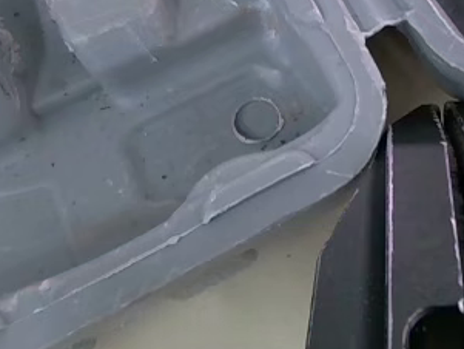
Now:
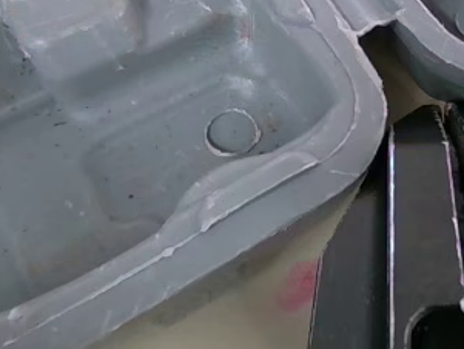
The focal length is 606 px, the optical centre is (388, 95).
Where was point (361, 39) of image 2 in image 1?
[369, 40]
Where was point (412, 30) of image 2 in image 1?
[420, 31]
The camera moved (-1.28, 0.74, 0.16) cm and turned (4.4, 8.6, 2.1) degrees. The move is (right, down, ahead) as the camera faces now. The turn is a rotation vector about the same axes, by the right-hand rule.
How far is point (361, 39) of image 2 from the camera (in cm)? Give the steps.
Same point in image 1: (369, 40)
Lens distortion: small
Without the rotation = (369, 40) rotated by (-4.4, -8.6, -2.1) degrees = (276, 89)
Shift in x = 276 - 361 = -85 px
Pixels from centre = 276 - 388 = -112 px
Depth = (focal length · move right - pixels from centre · move ahead) / shift = (606 · (-1.28) - (-112) · 0.16) / (-85) = (-775.68 - (-17.92)) / (-85) = -757.76 / (-85) = 8.9 cm
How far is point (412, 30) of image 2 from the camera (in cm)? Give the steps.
Same point in image 1: (420, 31)
Lens distortion: small
Without the rotation = (420, 31) rotated by (-4.4, -8.6, -2.1) degrees = (327, 78)
Shift in x = 327 - 412 = -85 px
Pixels from centre = 327 - 388 = -61 px
Depth = (focal length · move right - pixels from centre · move ahead) / shift = (606 · (-1.28) - (-61) · 0.16) / (-85) = (-775.68 - (-9.76)) / (-85) = -765.92 / (-85) = 9.0 cm
